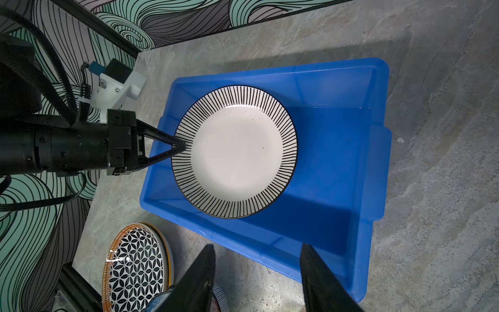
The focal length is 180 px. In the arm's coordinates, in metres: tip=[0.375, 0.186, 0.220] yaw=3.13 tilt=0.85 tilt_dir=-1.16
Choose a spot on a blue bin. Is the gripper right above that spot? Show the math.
Blue bin: at (326, 209)
Where the gripper would land: (311, 223)
Offset right in the image ≈ 0.024 m
Offset up in the image ≈ 0.019 m
Image right, in the arm's axes = (cos(yaw), sin(yaw)) = (cos(3.13), sin(3.13)) = (-1.000, 0.012)
Image up, in the arm's axes = (-sin(yaw), cos(yaw)) = (-0.012, -1.000)
Move = offset right × image right + offset up × image up = 0.024 × (-1.000, 0.012) + 0.019 × (-0.012, -1.000) = (-0.024, -0.019) m
Target = tip + move = (0.375, 0.186) + (-0.024, -0.019) = (0.351, 0.167) m
Length of the move = √((-0.024)² + (-0.019)²) = 0.031 m
Lined up (within 0.02 m)? 0.031 ≥ 0.02, so no
